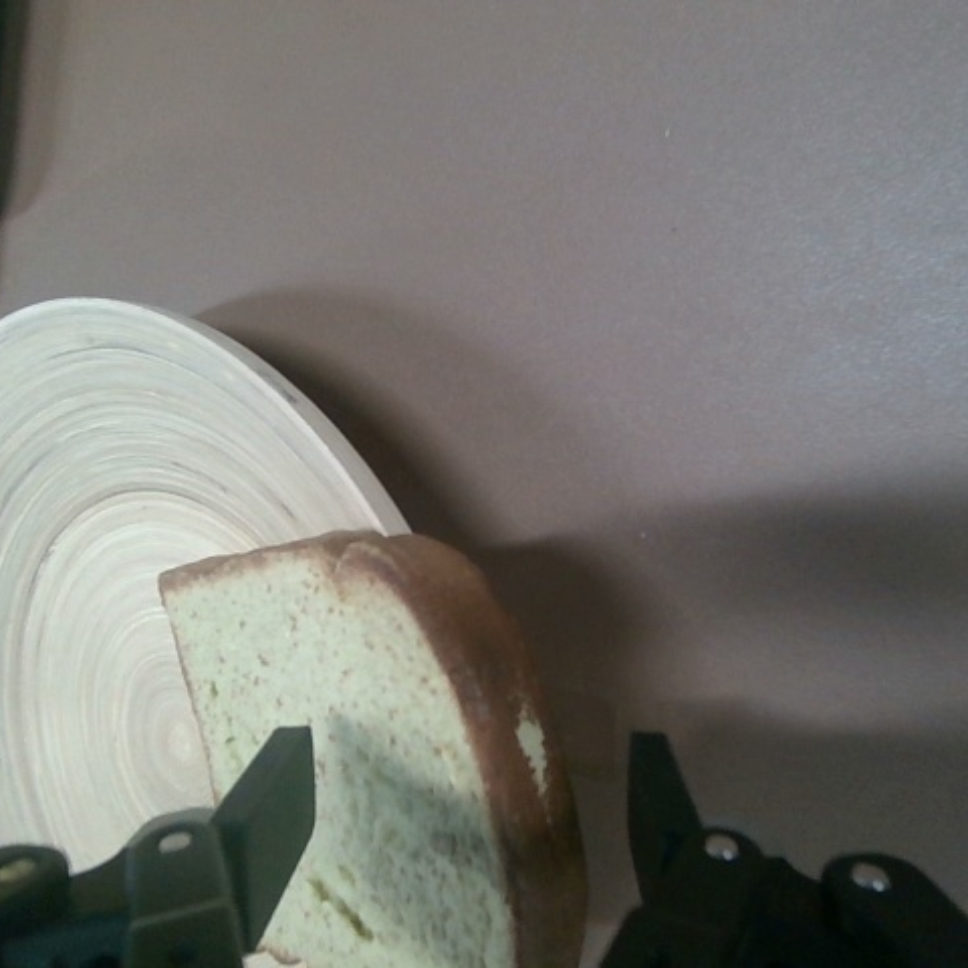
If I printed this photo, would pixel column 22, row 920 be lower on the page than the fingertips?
Yep.
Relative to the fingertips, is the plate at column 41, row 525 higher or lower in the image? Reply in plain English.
The plate at column 41, row 525 is higher in the image.
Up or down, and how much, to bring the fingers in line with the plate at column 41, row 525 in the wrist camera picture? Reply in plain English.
Nudge it 32 mm up.
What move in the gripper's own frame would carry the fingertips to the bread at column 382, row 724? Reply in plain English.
Roughly 18 mm left, 13 mm up and 7 mm back.
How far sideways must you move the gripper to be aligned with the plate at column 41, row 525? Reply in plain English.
164 mm left, approximately.
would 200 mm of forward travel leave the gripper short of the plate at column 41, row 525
Nope.
